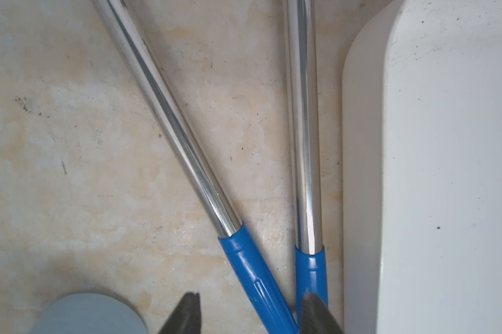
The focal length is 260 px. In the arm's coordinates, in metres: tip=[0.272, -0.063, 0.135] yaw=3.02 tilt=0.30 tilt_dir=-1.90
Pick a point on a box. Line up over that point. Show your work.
Box: at (484, 149)
Where the gripper would land: (230, 184)
Gap right in the picture ≈ 0.211 m
Gap up in the picture ≈ 0.027 m
Picture right, in the arm's axes = (cos(yaw), sin(yaw)) = (cos(3.02), sin(3.02)) = (-0.993, 0.121)
Picture up, in the arm's axes = (-sin(yaw), cos(yaw)) = (-0.121, -0.993)
Move = gap right × picture right + gap up × picture up = 0.211 × (-0.993, 0.121) + 0.027 × (-0.121, -0.993) = (-0.213, -0.001) m
Goal = tip + move = (0.272, -0.063) + (-0.213, -0.001) = (0.059, -0.064) m
Distance to move = √((-0.213)² + (-0.001)²) = 0.213 m
Lined up before moving (within 0.02 m)? 0.213 ≥ 0.02, so no
